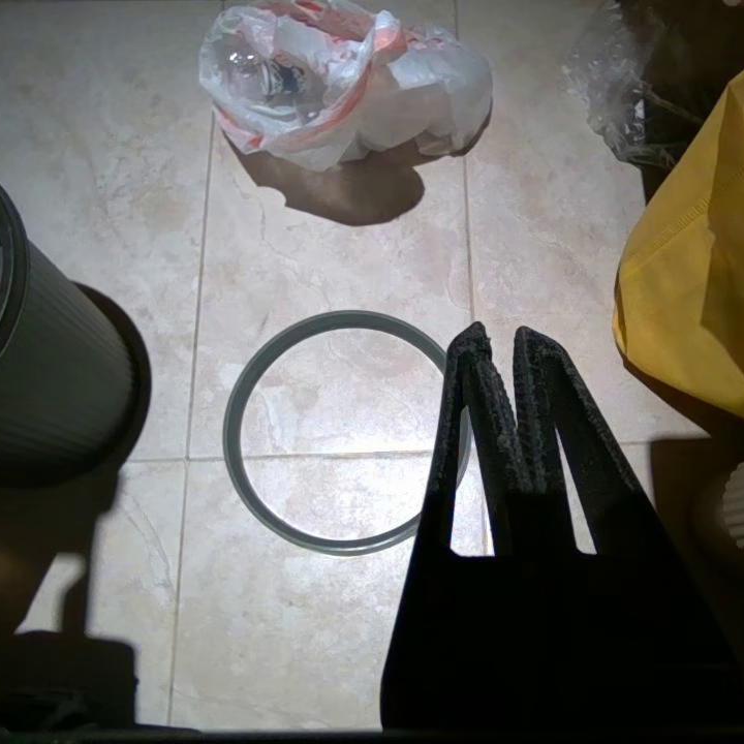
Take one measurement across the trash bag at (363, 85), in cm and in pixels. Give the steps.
Physical size ≈ 38.0 cm
Endpoints: (203, 85), (491, 85)
Size in the image = 491 - 203 = 288 px
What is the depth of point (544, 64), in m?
1.049
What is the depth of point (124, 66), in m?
0.984
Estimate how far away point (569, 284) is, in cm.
93.8
